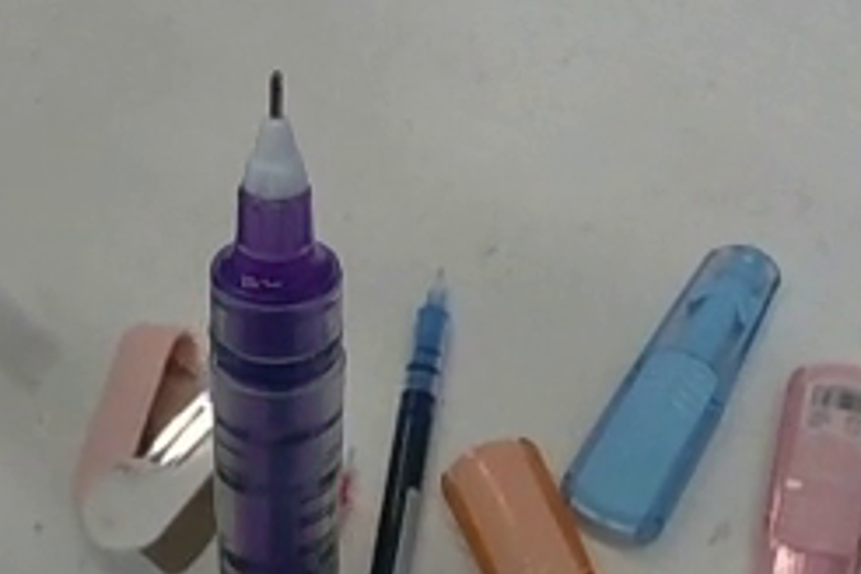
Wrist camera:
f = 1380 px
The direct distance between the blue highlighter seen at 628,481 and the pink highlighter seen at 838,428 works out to 5.1 centimeters.
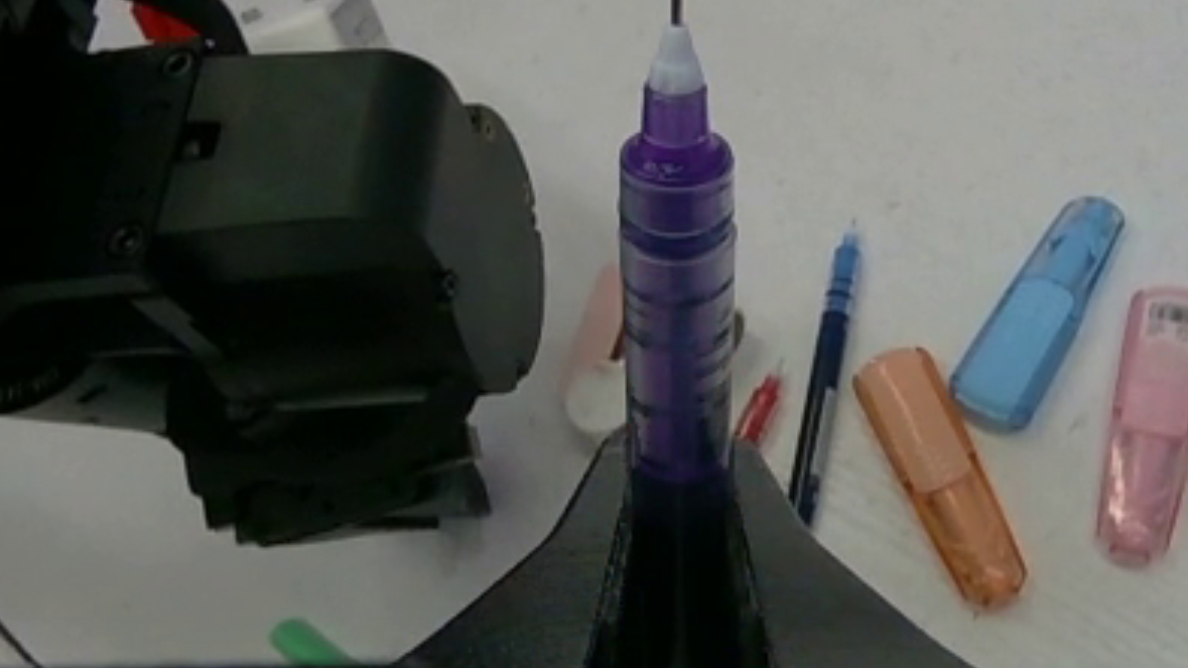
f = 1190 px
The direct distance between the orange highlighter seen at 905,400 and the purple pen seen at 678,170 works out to 28.7 centimeters.
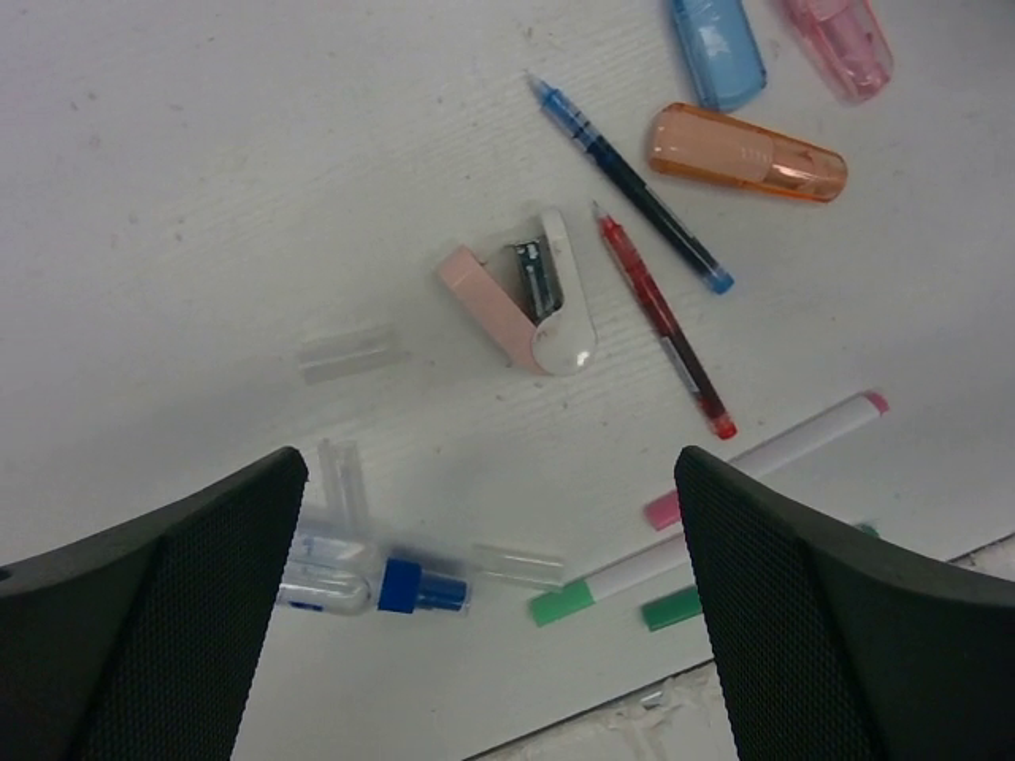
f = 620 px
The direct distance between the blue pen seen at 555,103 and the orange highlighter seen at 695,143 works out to 5.8 centimeters.
